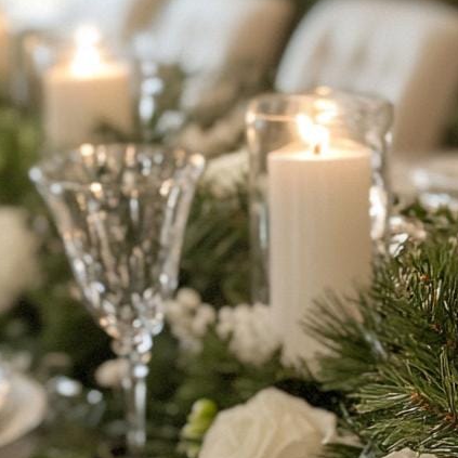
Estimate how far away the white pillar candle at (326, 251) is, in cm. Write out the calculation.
Edge pixels: (308, 144), (311, 359)
Physical size: about 12.8 cm
Apparent size = sqrt((311 - 308)^2 + (359 - 144)^2) = 215 px
Focal length: about 1780 px
Distance from the camera = focal length * physical size / apparent size = 1780 * 12.8 / 215 = 106.0 cm
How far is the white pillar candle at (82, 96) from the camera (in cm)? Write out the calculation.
Edge pixels: (88, 27), (88, 143)
Physical size: about 11.1 cm
Apparent size = 143 - 27 = 116 px
Distance from the camera = focal length * physical size / apparent size = 1780 * 11.1 / 116 = 170.3 cm
